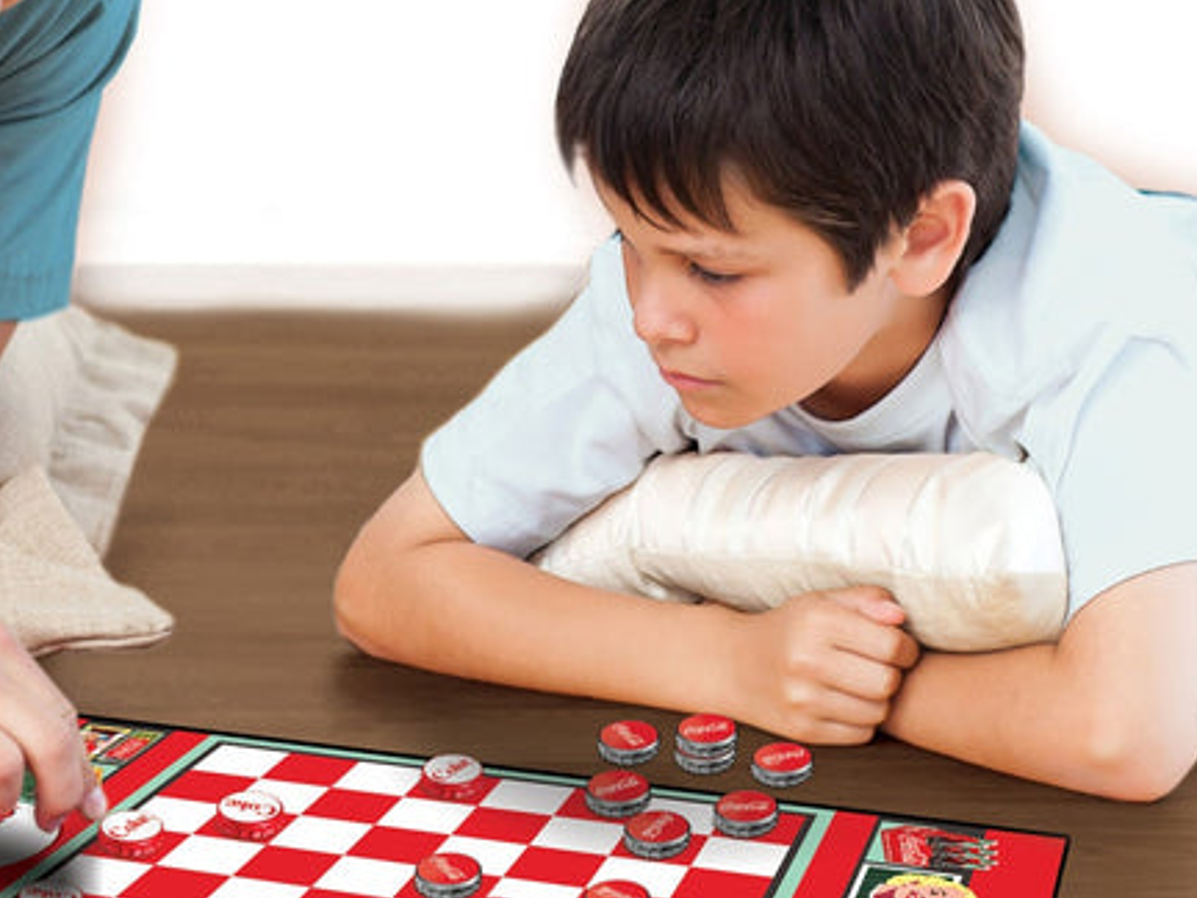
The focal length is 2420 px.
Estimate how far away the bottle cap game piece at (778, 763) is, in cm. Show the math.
Edges: (750, 766), (813, 766)
Actual size ~ 4.1 cm
Size in the image = 813 - 750 = 63 px
Distance from the camera = focal length * actual size / size in the image = 2420 * 4.1 / 63 = 157.5 cm
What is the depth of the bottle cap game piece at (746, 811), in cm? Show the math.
Edges: (715, 814), (778, 814)
Actual size ~ 3.9 cm
Size in the image = 778 - 715 = 63 px
Distance from the camera = focal length * actual size / size in the image = 2420 * 3.9 / 63 = 149.8 cm
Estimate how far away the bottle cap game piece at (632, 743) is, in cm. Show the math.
Edges: (597, 743), (659, 743)
Actual size ~ 4.2 cm
Size in the image = 659 - 597 = 62 px
Distance from the camera = focal length * actual size / size in the image = 2420 * 4.2 / 62 = 163.9 cm
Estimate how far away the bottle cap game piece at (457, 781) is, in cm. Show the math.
Edges: (421, 778), (484, 778)
Actual size ~ 4.1 cm
Size in the image = 484 - 421 = 63 px
Distance from the camera = focal length * actual size / size in the image = 2420 * 4.1 / 63 = 157.5 cm
